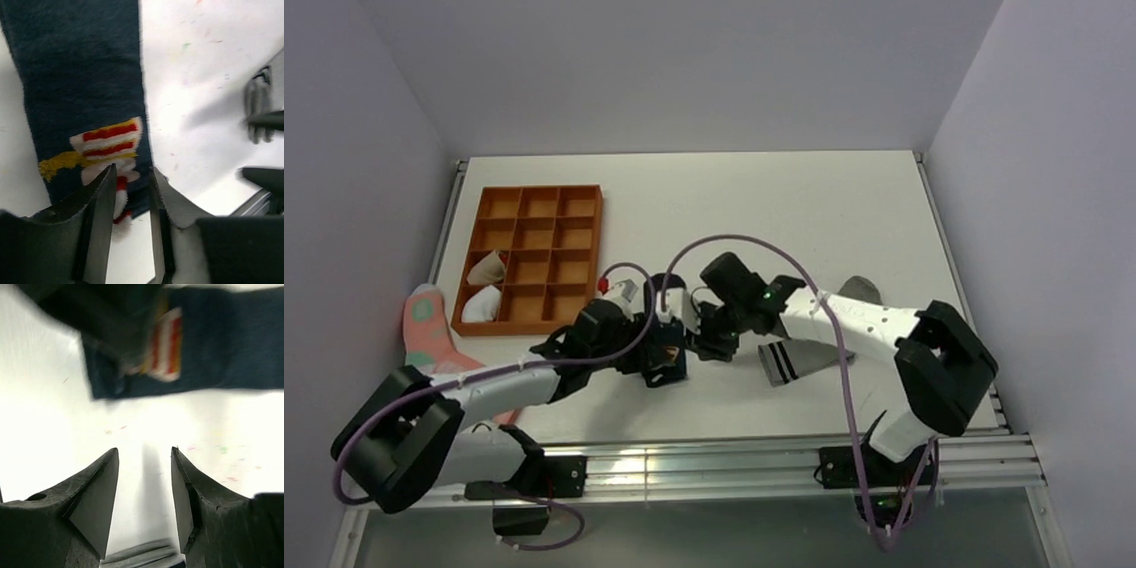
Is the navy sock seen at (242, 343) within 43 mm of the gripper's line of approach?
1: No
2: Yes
1: No
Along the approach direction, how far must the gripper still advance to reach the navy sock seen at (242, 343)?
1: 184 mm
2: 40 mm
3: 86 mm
3: 86 mm
